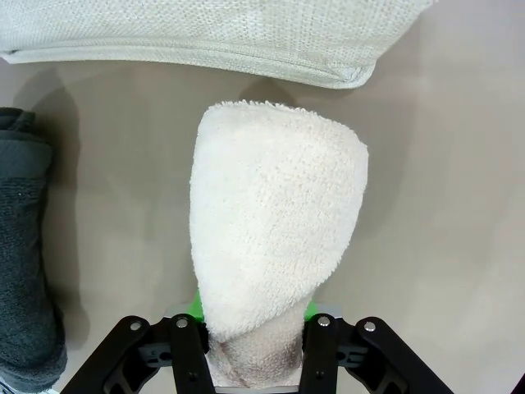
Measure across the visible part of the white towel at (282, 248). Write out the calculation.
Physical span: about 5.6 cm
Opposite edges: (191, 239), (341, 254)
Apparent span = sqrt((341 - 191)^2 + (254 - 239)^2) = 151 px
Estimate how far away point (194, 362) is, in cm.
7.8
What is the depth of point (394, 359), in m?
0.079
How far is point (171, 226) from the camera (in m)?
0.176
